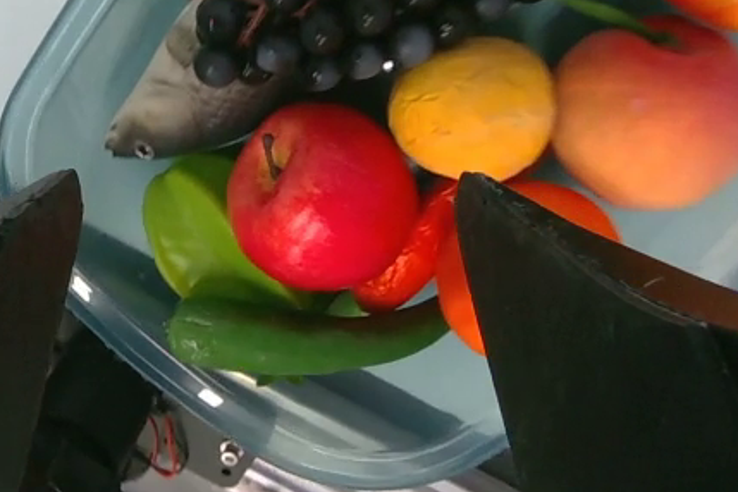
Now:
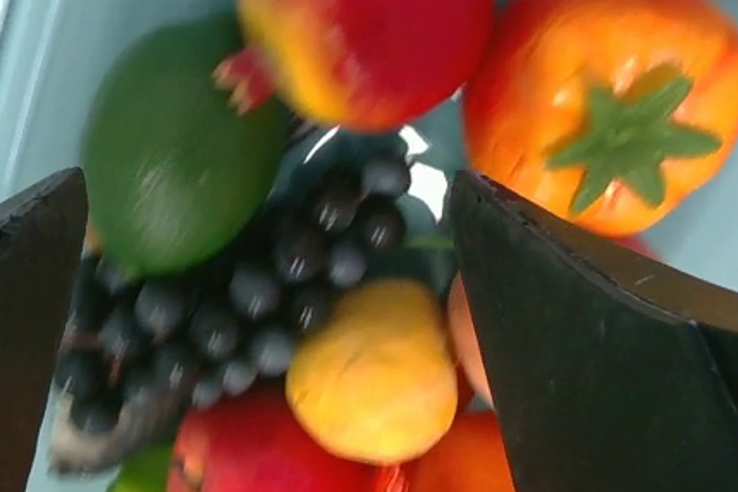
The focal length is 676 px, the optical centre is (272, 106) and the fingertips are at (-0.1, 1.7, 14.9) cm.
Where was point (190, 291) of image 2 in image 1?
out of view
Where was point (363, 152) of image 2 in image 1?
out of view
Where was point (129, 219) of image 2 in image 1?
out of view
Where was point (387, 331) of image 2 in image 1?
[516, 59]
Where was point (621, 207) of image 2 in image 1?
out of view
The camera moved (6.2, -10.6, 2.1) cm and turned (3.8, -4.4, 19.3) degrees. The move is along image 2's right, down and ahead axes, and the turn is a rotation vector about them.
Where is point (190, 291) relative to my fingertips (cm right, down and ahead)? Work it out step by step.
Same point in image 1: out of view, so can't triangulate
Depth by eye ≈ 22.3 cm
Right of the camera = (x - centre x) · depth / focal length = (190 - 272) · 22.3 / 676 = -2.7 cm
Down from the camera = (y - centre y) · depth / focal length = (291 - 106) · 22.3 / 676 = 6.1 cm
From the fingertips = (right, down, depth) - fingertips = (-2.7, 6.1, 22.3) - (-0.1, 1.7, 14.9) = (-2.6, 4.4, 7.4) cm
Is that point where the fingertips would close? no
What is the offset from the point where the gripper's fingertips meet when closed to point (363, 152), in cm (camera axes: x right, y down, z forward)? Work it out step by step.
Same point in image 1: out of view, so can't triangulate
Depth by eye ≈ 24.1 cm
Right of the camera = (x - centre x) · depth / focal length = (363 - 272) · 24.1 / 676 = 3.2 cm
Down from the camera = (y - centre y) · depth / focal length = (152 - 106) · 24.1 / 676 = 1.6 cm
From the fingertips = (right, down, depth) - fingertips = (3.2, 1.6, 24.1) - (-0.1, 1.7, 14.9) = (3.3, -0.1, 9.2) cm
Is that point where the fingertips would close? no
